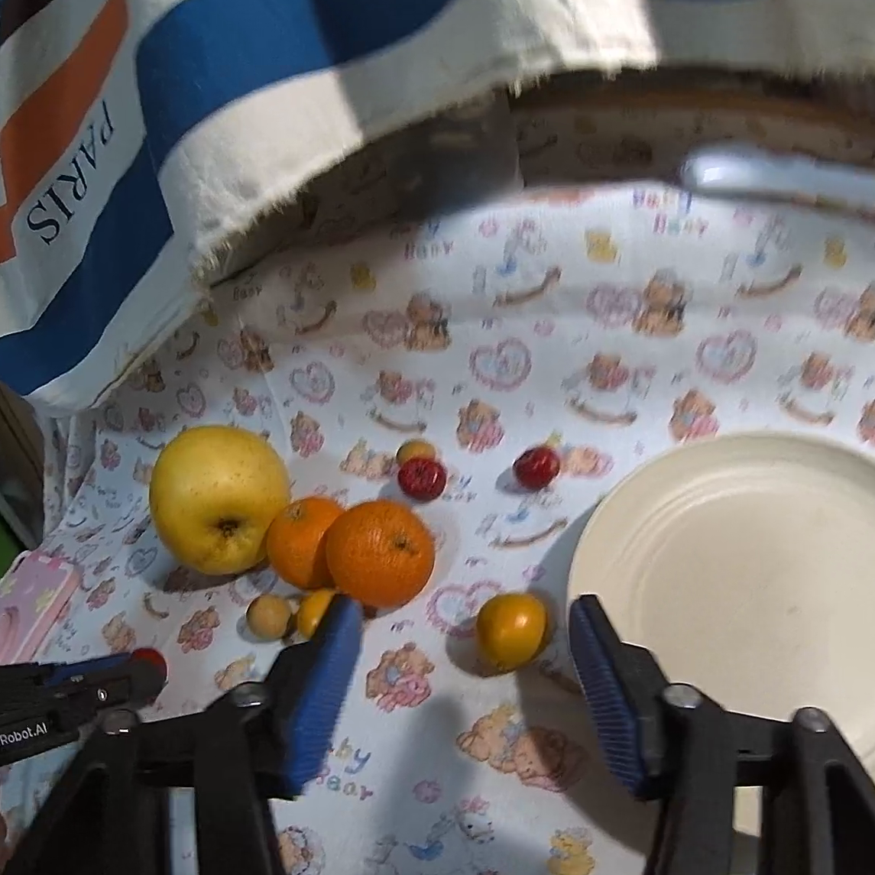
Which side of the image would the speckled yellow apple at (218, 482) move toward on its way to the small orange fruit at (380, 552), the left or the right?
Right
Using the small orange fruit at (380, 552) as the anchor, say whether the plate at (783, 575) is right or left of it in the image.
Right
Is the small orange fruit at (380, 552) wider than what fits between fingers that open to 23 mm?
Yes
